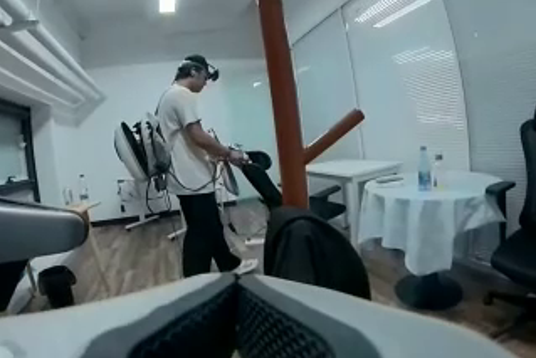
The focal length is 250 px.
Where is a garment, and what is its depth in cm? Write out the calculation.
Pixel: (178, 108)
Edge pixels: (176, 84), (193, 192)
Apparent size = sqrt((193 - 176)**2 + (192 - 84)**2) = 109 px
Real size ~ 70.5 cm
Distance = focal length * real size / apparent size = 250 * 70.5 / 109 = 161.7 cm
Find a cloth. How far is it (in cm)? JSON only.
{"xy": [417, 222], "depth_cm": 101.6}
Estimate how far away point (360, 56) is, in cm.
229.9
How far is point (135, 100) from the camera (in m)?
3.837
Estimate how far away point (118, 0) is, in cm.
322.2
